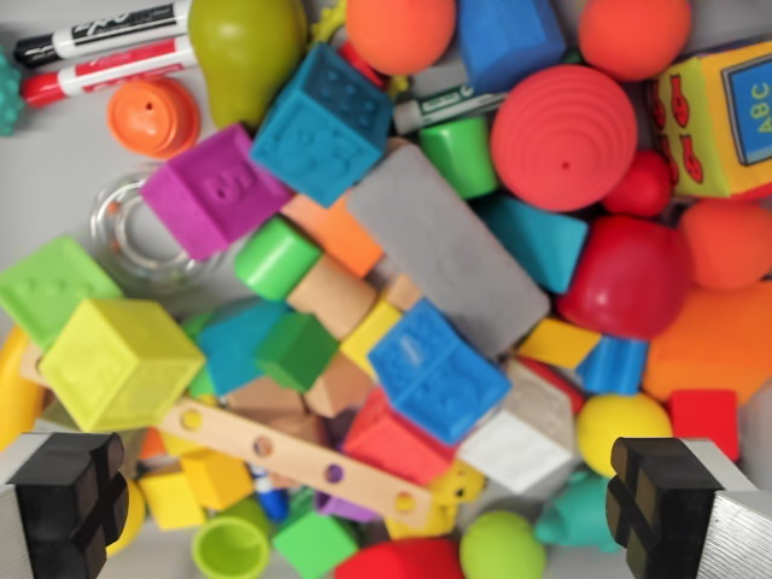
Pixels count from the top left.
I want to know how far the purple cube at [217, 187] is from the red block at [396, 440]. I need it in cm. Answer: 18.7 centimetres.
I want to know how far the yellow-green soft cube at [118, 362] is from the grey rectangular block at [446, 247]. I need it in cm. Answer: 18.9 centimetres.
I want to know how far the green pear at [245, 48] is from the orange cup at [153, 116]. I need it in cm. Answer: 8.2 centimetres.
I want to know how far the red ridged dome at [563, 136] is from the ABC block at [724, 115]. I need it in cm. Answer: 9.2 centimetres.
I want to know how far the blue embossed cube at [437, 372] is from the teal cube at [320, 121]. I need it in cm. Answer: 14.6 centimetres.
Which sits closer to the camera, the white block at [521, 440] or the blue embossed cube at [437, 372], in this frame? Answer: The blue embossed cube.
